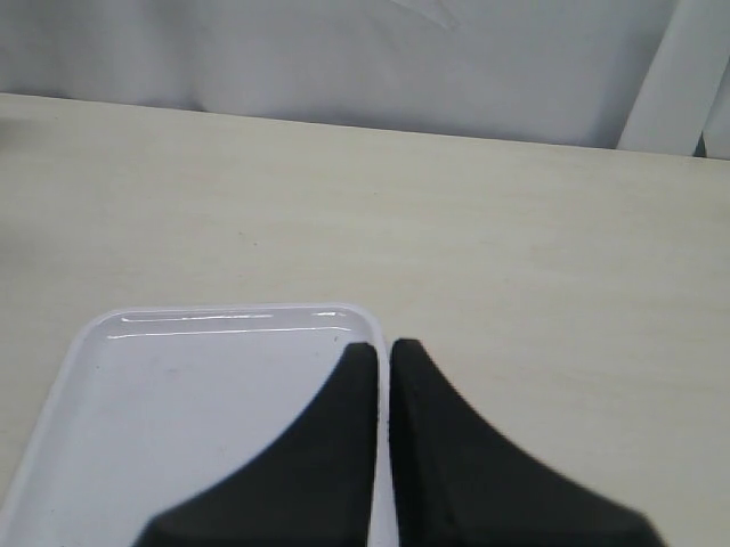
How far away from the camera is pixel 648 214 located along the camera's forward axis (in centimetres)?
55.4

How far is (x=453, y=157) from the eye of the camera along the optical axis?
636 millimetres

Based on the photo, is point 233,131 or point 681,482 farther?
point 233,131

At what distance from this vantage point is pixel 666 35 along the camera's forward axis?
571mm

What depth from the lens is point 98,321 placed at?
14.66 inches

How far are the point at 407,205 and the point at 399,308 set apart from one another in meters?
0.152

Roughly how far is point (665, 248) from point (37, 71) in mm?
726

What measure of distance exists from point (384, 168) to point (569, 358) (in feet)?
0.967

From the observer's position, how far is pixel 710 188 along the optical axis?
1.994 feet

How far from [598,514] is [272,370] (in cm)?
32.4

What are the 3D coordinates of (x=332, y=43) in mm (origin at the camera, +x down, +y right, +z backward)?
(-235, -36, -640)

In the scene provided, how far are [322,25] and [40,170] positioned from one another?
0.327 metres

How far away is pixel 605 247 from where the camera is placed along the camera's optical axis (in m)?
0.503

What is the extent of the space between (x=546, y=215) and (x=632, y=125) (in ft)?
0.617

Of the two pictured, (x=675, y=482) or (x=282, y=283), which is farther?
(x=282, y=283)

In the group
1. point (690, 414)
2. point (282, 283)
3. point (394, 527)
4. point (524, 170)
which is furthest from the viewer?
point (524, 170)

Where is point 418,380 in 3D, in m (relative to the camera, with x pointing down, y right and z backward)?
(0.022, 0.009, -0.096)

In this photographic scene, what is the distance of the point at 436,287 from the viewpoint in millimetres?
442

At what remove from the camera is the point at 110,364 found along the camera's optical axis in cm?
36.1

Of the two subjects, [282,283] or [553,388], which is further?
[282,283]

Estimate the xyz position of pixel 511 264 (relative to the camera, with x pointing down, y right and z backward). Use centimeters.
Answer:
(1.2, 12.4, -47.4)

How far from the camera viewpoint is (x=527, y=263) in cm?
47.7

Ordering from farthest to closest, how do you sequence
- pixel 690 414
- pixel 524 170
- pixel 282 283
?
pixel 524 170
pixel 282 283
pixel 690 414
